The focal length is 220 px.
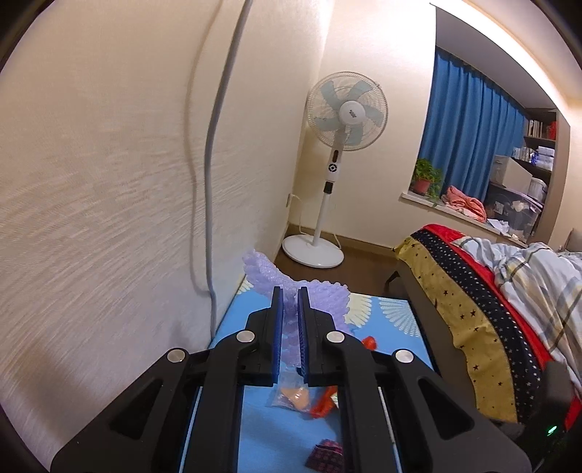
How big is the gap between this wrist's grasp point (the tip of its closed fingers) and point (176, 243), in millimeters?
133

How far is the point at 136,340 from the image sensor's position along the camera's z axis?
0.472ft

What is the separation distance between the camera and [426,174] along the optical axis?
149.2 cm

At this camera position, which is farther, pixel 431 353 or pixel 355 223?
pixel 355 223

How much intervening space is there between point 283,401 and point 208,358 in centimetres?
29.5

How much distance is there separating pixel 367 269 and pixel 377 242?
0.994ft

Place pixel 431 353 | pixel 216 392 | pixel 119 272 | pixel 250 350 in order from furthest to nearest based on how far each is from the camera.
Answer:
1. pixel 431 353
2. pixel 119 272
3. pixel 250 350
4. pixel 216 392

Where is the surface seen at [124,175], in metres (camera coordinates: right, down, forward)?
(-0.105, -0.039, 0.108)

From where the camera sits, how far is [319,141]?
134.9 centimetres

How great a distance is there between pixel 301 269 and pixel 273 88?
0.99 m

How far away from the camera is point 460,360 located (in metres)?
0.47

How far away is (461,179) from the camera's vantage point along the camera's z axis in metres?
1.78

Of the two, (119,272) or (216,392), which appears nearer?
(216,392)

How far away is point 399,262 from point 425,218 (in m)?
0.57

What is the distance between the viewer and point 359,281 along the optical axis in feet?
4.10

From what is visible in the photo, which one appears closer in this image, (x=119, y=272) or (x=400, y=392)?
(x=400, y=392)

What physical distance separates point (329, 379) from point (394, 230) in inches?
64.97

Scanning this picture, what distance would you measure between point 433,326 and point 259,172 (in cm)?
81.5

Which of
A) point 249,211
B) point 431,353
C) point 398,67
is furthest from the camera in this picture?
point 398,67

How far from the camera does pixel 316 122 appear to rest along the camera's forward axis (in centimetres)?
102.0

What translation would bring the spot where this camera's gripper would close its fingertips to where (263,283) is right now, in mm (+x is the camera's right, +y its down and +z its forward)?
(-20, -2, 30)

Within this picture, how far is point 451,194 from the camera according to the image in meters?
1.66

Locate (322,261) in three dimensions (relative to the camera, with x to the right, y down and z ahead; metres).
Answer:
(0.176, 0.138, 1.289)

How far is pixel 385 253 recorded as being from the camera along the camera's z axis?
1.60 metres

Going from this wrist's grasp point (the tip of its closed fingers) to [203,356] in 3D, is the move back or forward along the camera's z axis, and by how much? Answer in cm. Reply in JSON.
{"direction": "back", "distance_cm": 6.1}

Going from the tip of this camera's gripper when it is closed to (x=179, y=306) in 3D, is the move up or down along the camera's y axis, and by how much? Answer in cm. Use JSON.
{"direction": "down", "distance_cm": 4.3}

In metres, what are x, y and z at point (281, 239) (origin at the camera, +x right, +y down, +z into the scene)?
(-0.061, 0.010, 1.386)
